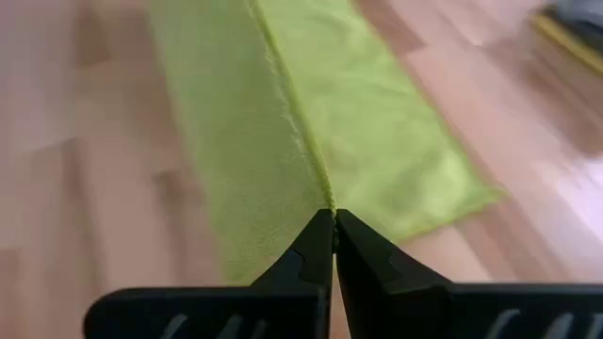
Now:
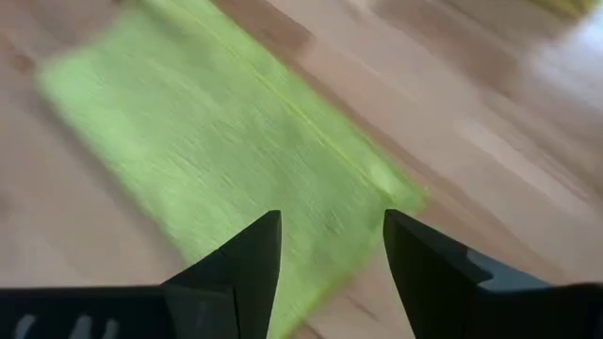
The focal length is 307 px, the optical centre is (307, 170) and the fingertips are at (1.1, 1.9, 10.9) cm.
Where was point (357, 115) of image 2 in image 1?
[443, 109]
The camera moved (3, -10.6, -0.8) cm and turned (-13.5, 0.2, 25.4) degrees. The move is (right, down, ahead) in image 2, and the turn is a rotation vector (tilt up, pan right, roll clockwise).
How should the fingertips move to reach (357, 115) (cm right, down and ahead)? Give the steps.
Match in image 1: (443, 109)
Lens distortion: small
Without the rotation = (443, 109) rotated by (13.5, -0.2, -25.4) degrees = (396, -29)
Shift in y = -29 - 115 = -144 px
Pixels from centre = -29 - 170 = -199 px
Depth = (focal length × move down - pixels from centre × move ahead) / shift = (307 × (-10.6) - (-199) × (-0.8)) / (-144) = (-3254.2 - 159.2) / (-144) = -3413.4 / (-144) = 23.7 cm
Right of the camera = (x - centre x) × depth / focal length = (357 - 307) × 23.7 / 307 = 3.9 cm
Down from the camera = (y - centre y) × depth / focal length = (115 - 170) × 23.7 / 307 = -4.2 cm
From the fingertips = (right, down, depth) - fingertips = (3.9, -4.2, 23.7) - (1.1, 1.9, 10.9) = (2.8, -6.1, 12.8) cm
If I closed now, would that point be between the fingertips? no
